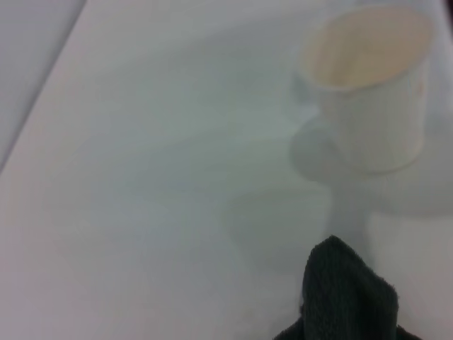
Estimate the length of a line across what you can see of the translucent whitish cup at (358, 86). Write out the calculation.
True size ≈ 6.1 cm
Edges: (311, 82), (426, 92)
Size in pixels = sqrt((426 - 311)^2 + (92 - 82)^2) = 115 px
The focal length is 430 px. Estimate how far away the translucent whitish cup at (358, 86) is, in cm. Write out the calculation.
Distance from the camera = focal length * true size / size in pixels = 430 * 6.1 / 115 = 22.8 cm
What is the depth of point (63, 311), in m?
0.295
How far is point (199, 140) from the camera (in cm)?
35.9
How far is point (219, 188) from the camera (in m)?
0.316
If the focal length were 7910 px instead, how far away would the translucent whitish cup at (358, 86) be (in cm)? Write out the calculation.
Distance from the camera = focal length * true size / size in pixels = 7910 * 6.1 / 115 = 419.6 cm
